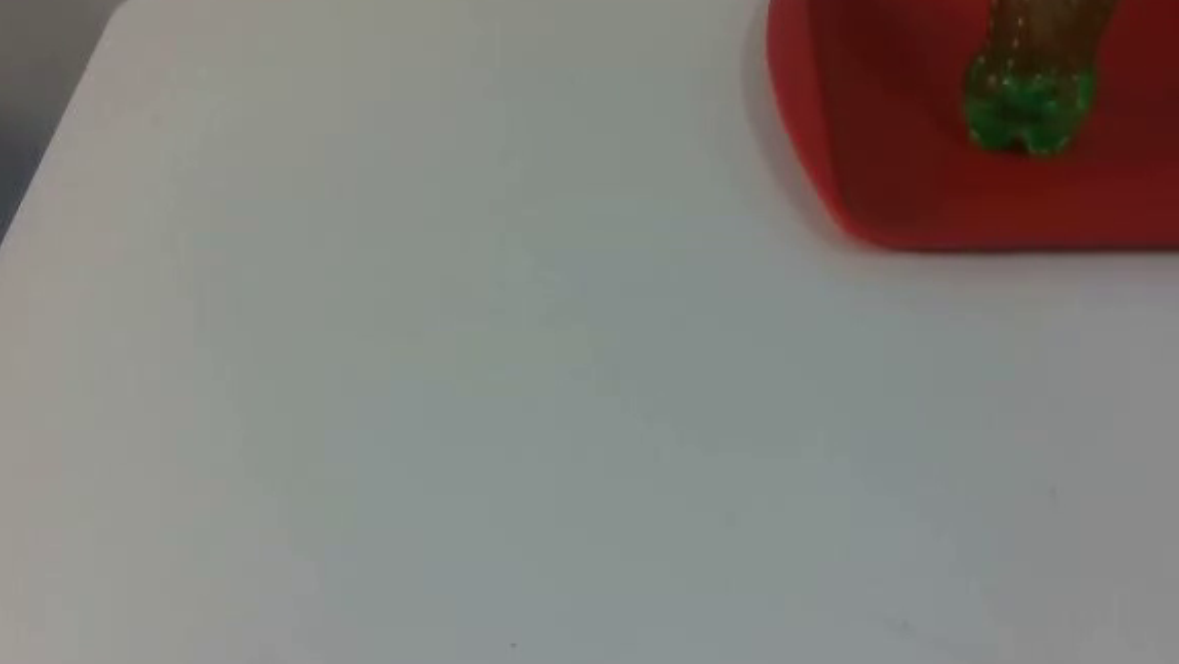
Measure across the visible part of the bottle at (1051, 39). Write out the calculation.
Physical span ≈ 5.0 cm
Edges: (988, 24), (1097, 51)
Span in the image = √((1097 - 988)² + (51 - 24)²) = 112 px
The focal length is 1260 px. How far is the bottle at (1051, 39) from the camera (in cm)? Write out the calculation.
Distance from the camera = focal length × physical span / span in the image = 1260 × 5.0 / 112 = 56.2 cm
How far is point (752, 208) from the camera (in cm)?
60.0
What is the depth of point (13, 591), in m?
0.48
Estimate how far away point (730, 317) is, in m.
0.56
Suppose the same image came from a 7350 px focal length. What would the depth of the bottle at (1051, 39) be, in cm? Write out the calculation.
Distance from the camera = focal length × physical span / span in the image = 7350 × 5.0 / 112 = 328.1 cm
